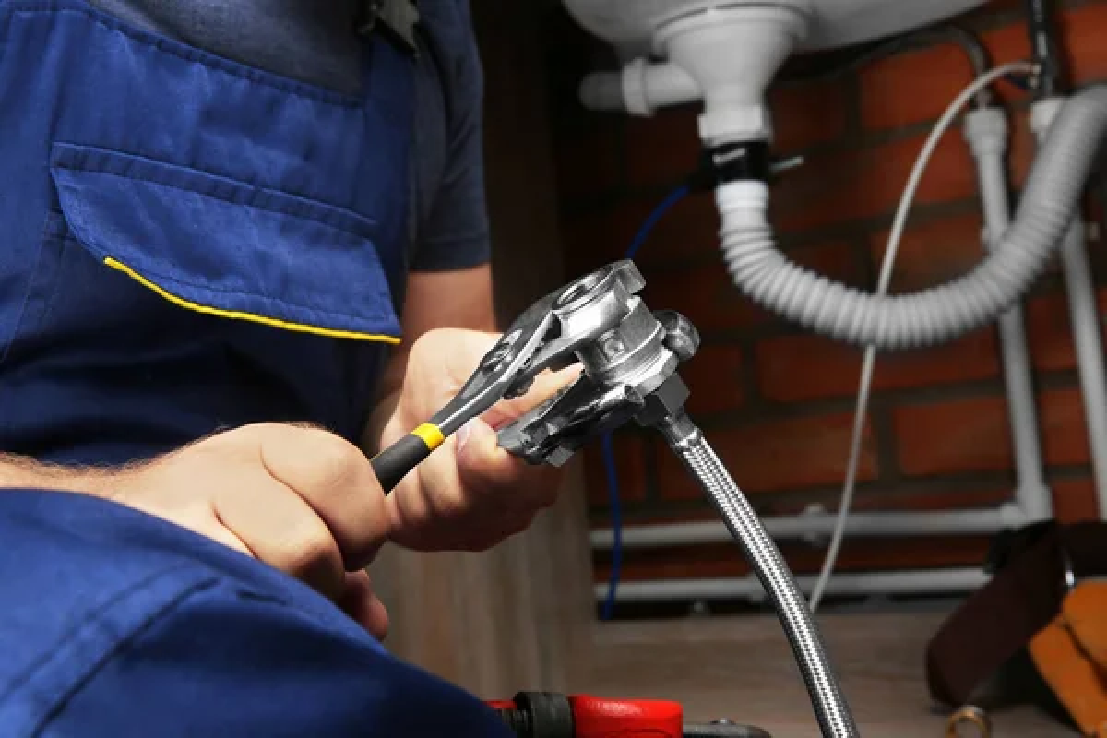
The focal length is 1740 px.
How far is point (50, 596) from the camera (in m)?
0.625
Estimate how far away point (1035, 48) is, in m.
1.240
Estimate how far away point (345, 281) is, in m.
0.951
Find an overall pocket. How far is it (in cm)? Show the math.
Pixel: (226, 244)
Endpoints: (52, 178), (392, 303)
Size in pixels = √((392 - 52)² + (303 - 178)²) = 362 px
True size ≈ 18.8 cm
Distance = focal length × true size / size in pixels = 1740 × 18.8 / 362 = 90.4 cm
